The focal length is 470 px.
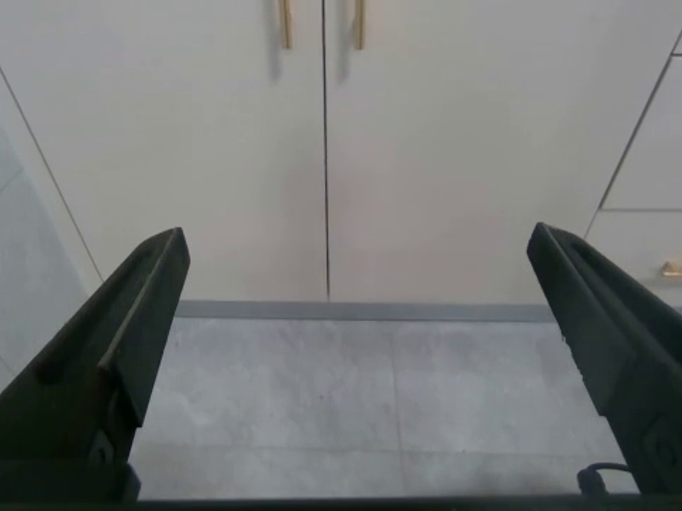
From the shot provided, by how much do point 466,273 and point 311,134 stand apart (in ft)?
1.25

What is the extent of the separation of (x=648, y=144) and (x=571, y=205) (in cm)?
12.7

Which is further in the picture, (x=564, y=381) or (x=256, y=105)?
(x=564, y=381)

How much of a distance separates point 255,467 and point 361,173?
51.9 centimetres

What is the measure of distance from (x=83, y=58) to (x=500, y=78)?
0.52 meters

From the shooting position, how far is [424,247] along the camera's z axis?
0.79 m

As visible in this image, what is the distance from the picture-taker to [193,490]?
29.02 inches

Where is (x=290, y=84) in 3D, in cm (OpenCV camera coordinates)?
(-6.4, -21.7, 58.6)

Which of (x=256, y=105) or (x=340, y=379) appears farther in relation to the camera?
(x=340, y=379)

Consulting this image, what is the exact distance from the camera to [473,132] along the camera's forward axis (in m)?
0.64

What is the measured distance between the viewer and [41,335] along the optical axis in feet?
2.31

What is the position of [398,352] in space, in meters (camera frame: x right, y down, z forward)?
(0.116, 0.197, 0.940)

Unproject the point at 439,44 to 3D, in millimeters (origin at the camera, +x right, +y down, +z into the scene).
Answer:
(117, -252, 555)

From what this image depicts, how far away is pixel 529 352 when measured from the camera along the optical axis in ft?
3.10

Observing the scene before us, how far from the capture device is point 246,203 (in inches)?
28.12

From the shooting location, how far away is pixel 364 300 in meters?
0.88

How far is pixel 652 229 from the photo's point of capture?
0.76 m

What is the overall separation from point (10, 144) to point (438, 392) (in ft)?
2.65

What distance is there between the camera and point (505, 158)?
0.66m

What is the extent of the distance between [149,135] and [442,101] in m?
0.40

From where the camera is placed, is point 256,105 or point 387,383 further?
point 387,383
